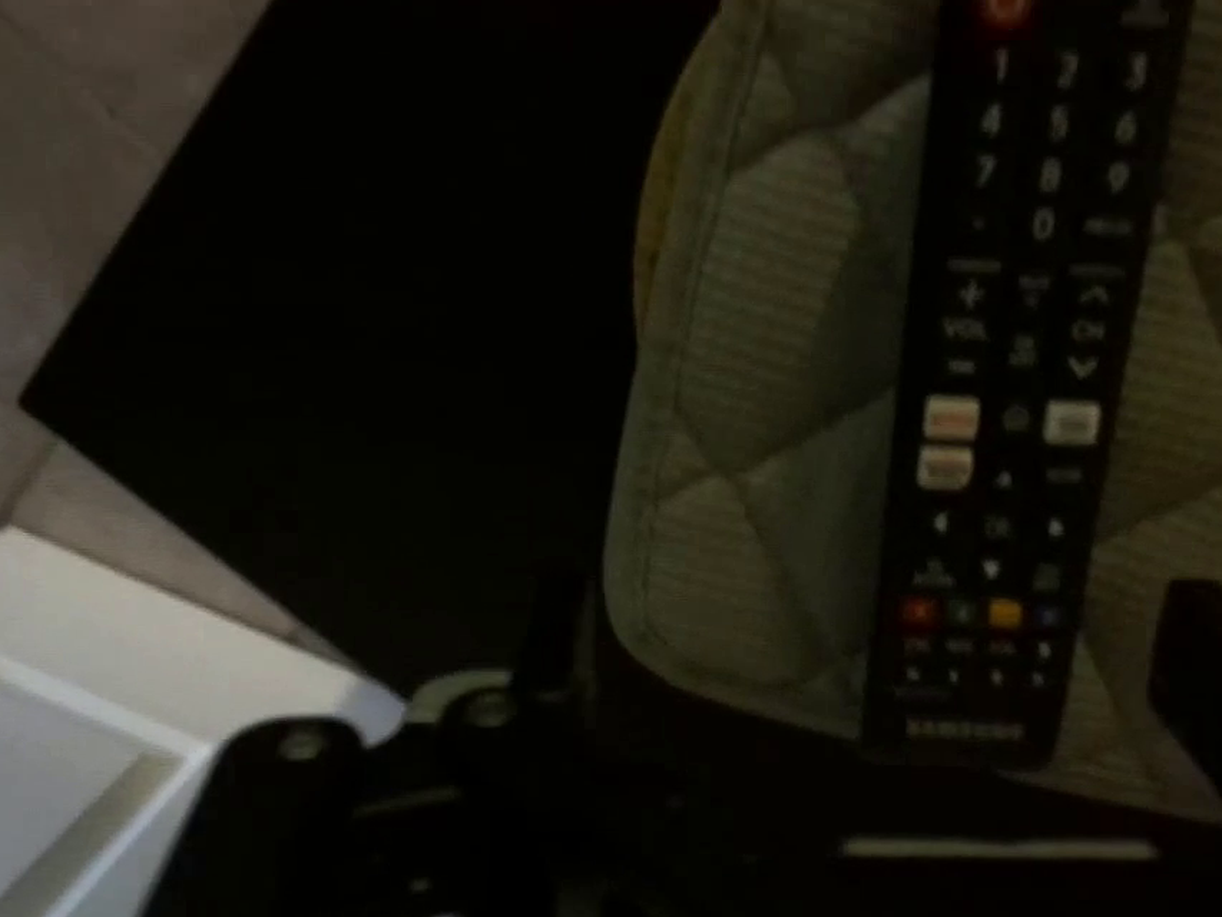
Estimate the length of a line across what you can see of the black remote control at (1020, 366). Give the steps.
True span ≈ 4.2 cm
Endpoints: (903, 348), (1121, 382)
Apparent span = √((1121 − 903)² + (382 − 348)²) = 221 px
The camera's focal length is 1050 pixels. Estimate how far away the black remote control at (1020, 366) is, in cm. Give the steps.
Distance = focal length × true span ÷ apparent span = 1050 × 4.2 ÷ 221 = 20.0 cm
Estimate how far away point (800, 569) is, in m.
0.243
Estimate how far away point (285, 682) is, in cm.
107.8
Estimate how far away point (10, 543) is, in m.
1.099
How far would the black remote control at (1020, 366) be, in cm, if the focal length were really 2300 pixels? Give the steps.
Distance = focal length × true span ÷ apparent span = 2300 × 4.2 ÷ 221 = 43.7 cm
